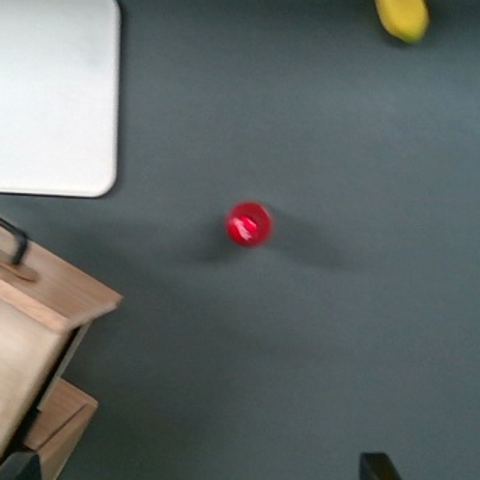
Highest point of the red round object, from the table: 148 mm.
